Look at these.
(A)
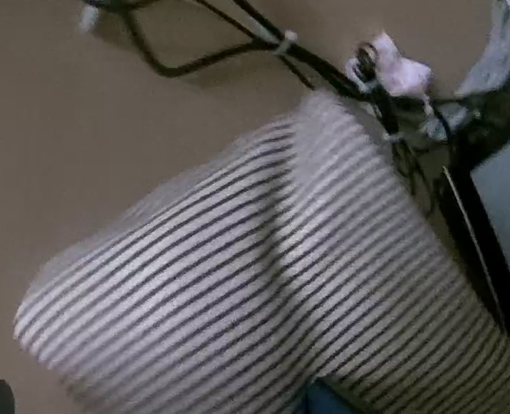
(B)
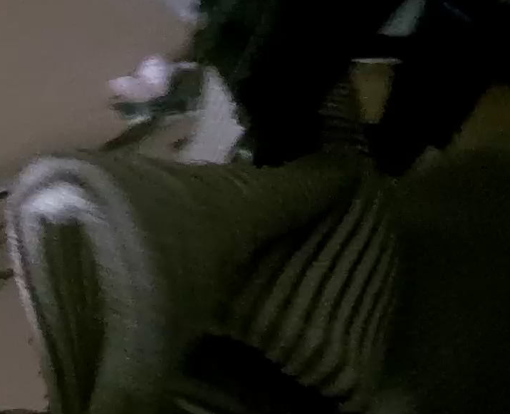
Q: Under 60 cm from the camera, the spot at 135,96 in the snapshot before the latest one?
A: Yes.
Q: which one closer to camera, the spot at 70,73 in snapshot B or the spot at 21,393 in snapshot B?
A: The spot at 21,393 in snapshot B.
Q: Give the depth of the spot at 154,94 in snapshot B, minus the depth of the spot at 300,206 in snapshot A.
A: 34.1 cm.
